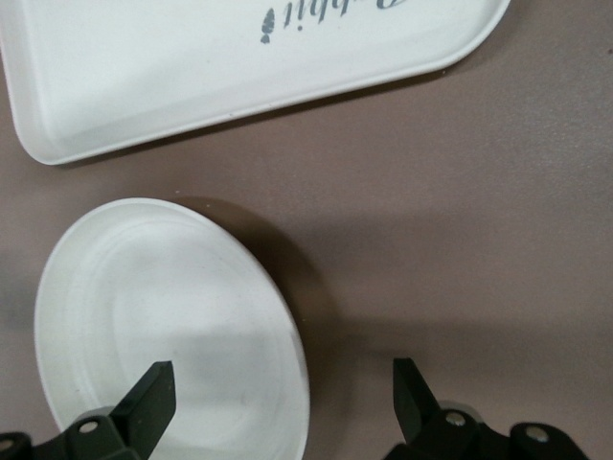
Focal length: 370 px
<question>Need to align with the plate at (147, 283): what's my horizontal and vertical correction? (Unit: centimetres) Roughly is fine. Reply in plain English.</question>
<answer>Move the gripper 9 cm left and 2 cm up.</answer>
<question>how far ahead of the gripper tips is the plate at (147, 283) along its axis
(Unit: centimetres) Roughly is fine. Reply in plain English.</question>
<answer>Roughly 8 cm.</answer>
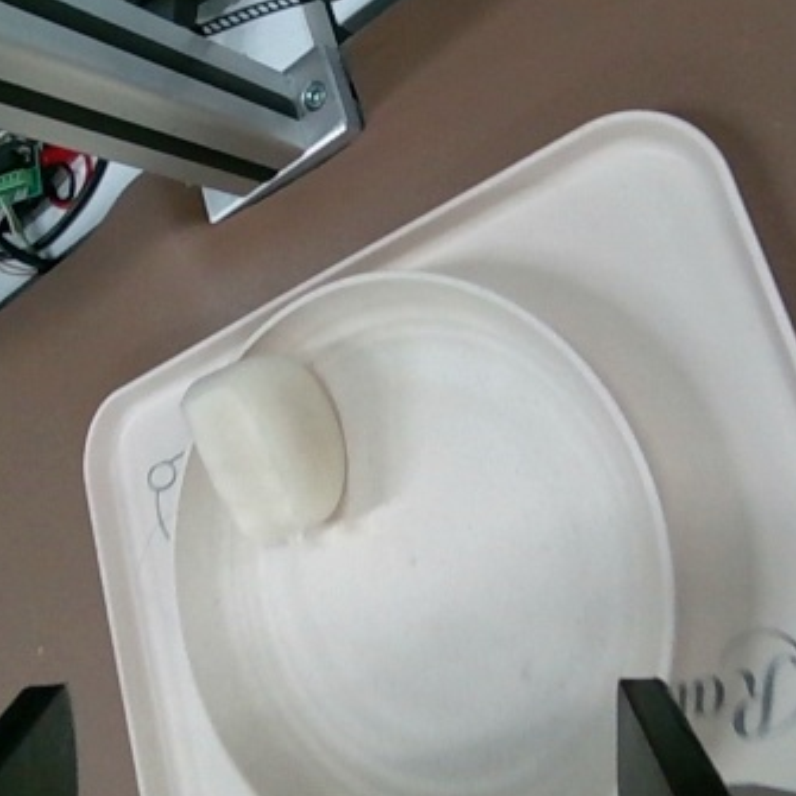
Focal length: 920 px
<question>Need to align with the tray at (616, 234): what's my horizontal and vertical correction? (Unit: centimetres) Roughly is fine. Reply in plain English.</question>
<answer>Move the gripper 8 cm right and 8 cm up.</answer>
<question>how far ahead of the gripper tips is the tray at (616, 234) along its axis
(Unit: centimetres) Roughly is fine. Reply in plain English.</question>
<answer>Roughly 13 cm.</answer>
